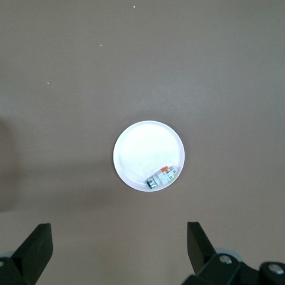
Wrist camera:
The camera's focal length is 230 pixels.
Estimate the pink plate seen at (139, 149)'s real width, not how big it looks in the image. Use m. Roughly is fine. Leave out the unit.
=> 0.19
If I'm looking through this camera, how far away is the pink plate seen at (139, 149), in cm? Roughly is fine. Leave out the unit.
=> 61
